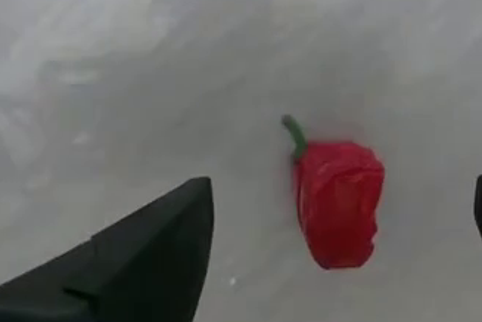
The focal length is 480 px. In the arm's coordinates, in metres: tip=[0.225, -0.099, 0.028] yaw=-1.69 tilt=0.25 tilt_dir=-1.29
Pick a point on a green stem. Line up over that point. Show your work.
Green stem: at (298, 138)
Going straight down, the gripper lands at: (322, 177)
Gap right in the picture ≈ -0.003 m
Gap up in the picture ≈ 0.006 m
Picture right, in the arm's axes = (cos(yaw), sin(yaw)) = (cos(-1.69), sin(-1.69)) = (-0.119, -0.993)
Picture up, in the arm's axes = (-sin(yaw), cos(yaw)) = (0.993, -0.119)
Move = gap right × picture right + gap up × picture up = -0.003 × (-0.119, -0.993) + 0.006 × (0.993, -0.119) = (0.006, 0.002) m
Target = tip + move = (0.225, -0.099) + (0.006, 0.002) = (0.231, -0.097) m
Distance to move = √(0.006² + 0.002²) = 0.006 m
Lined up to begin with (within 0.02 m)? 0.006 < 0.02, so yes
